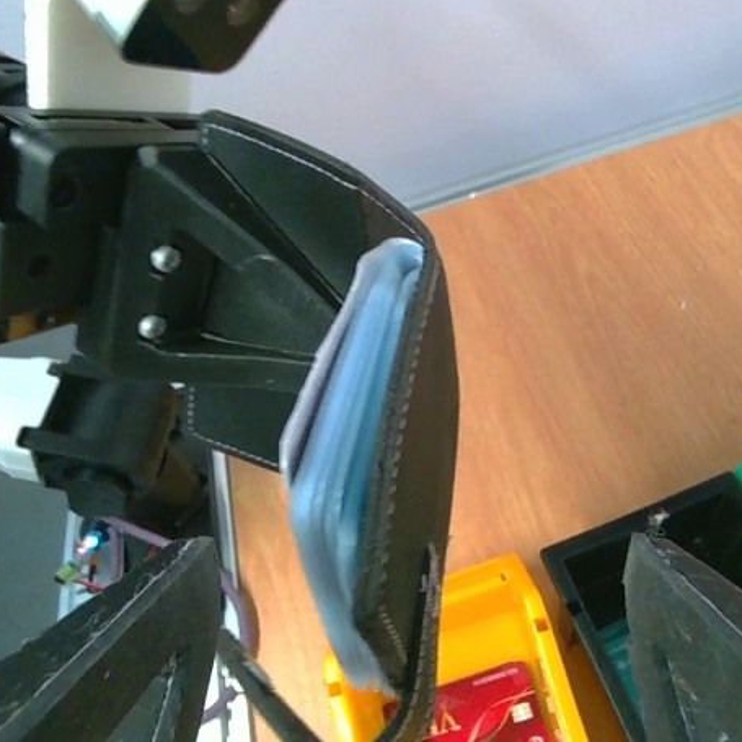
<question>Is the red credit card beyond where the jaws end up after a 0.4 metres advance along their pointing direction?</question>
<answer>no</answer>
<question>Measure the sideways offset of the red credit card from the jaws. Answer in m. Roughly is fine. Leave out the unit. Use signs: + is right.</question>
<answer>0.04</answer>
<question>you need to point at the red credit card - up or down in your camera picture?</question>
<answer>down</answer>
